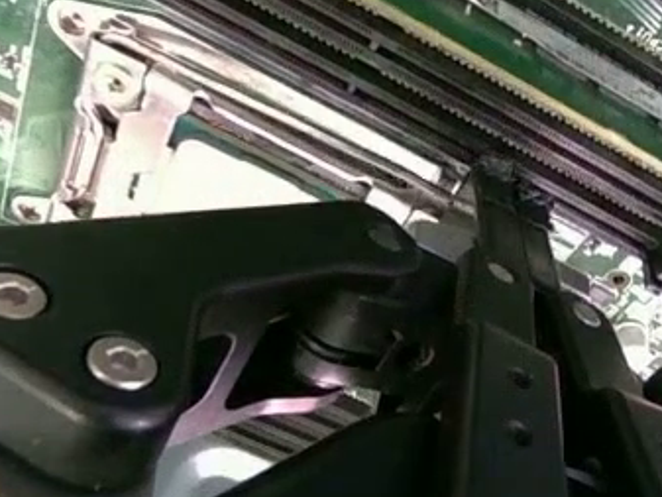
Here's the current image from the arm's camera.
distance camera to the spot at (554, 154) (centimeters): 14.8
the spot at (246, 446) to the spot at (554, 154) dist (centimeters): 13.8
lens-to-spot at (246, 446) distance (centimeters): 23.9
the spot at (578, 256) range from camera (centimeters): 16.8
